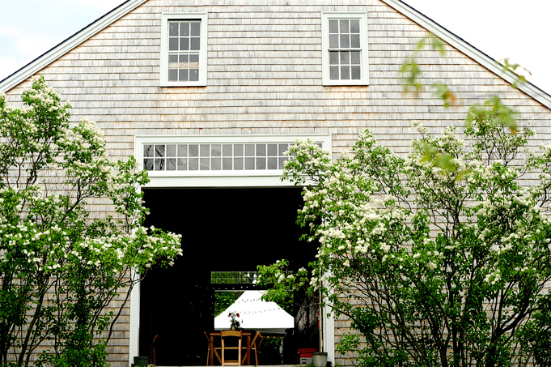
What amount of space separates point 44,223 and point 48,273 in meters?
0.80

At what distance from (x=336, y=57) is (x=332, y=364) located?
551 cm

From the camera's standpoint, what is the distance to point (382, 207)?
11.1 m

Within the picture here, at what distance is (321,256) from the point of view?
9.55 metres

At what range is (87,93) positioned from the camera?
12298 millimetres

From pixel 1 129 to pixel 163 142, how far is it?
2993 millimetres

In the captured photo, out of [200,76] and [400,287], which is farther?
[200,76]

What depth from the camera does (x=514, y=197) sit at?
9.36 m

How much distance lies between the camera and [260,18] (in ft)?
41.1

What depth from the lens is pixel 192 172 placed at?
39.2 ft

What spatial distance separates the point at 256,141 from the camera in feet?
39.7

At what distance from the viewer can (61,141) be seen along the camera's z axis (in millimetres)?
10302

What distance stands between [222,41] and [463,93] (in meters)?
4.59

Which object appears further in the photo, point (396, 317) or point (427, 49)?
point (427, 49)

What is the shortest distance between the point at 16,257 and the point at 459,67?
8.18 metres

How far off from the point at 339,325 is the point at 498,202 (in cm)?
368

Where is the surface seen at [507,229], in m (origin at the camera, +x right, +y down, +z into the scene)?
(3.35, 0.66, 9.63)

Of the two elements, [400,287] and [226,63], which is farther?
[226,63]

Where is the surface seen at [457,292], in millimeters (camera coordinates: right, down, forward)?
(2649, 1589, 9769)

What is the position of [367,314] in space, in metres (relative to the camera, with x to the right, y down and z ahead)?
(1.39, 1.97, 10.15)

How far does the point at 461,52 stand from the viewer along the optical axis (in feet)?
40.4
